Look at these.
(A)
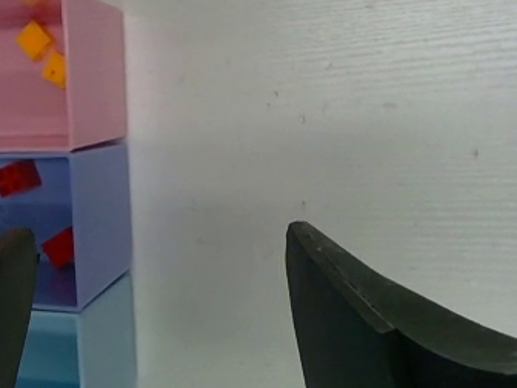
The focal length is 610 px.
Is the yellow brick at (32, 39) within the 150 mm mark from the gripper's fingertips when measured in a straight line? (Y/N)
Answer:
N
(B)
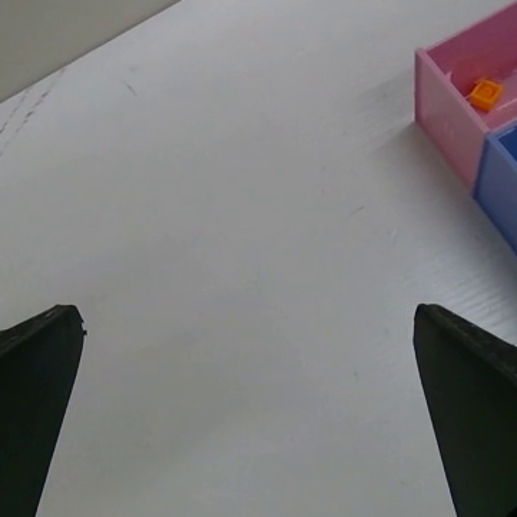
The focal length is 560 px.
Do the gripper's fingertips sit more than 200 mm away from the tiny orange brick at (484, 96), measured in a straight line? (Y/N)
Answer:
Y
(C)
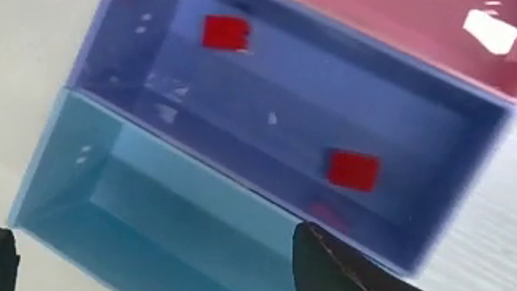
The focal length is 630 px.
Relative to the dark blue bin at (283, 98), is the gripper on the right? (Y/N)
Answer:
N
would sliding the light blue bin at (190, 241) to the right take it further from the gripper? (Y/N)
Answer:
Y
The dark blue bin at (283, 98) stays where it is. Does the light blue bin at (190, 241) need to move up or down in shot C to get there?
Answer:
up
